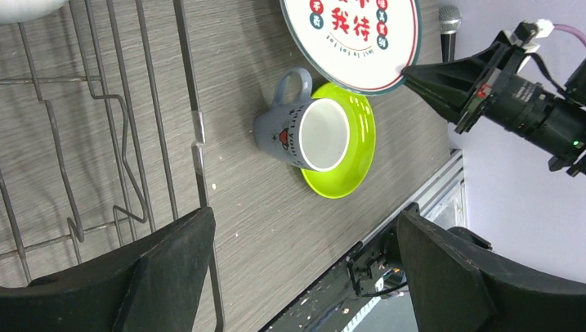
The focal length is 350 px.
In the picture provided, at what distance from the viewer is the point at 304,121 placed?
1.030 feet

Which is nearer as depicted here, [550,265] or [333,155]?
[333,155]

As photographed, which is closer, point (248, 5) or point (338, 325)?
point (248, 5)

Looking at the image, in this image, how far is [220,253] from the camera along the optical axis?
0.374m

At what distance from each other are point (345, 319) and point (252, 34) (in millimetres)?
421

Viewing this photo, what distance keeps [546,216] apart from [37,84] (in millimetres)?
829

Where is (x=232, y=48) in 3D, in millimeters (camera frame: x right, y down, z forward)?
(-60, -117, 357)

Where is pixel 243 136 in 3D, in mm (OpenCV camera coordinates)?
(-51, -31, 377)

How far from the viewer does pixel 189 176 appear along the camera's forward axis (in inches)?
13.43

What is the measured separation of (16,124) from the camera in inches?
9.92

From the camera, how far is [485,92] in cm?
36.3

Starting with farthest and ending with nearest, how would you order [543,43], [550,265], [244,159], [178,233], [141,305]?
[550,265], [543,43], [244,159], [178,233], [141,305]

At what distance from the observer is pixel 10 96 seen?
0.248 meters

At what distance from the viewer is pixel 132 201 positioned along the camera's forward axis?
308 mm

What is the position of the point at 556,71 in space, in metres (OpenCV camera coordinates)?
(0.444, -0.159, 0.569)

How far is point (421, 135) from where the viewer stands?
2.070ft

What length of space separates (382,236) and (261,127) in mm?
313

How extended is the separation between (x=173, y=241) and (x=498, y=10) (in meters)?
0.691

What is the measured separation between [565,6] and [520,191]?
1.157ft

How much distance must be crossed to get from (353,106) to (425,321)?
0.391m

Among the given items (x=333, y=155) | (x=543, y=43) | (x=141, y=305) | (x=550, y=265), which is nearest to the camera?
(x=141, y=305)

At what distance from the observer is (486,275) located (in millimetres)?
75

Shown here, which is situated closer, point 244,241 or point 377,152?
point 244,241
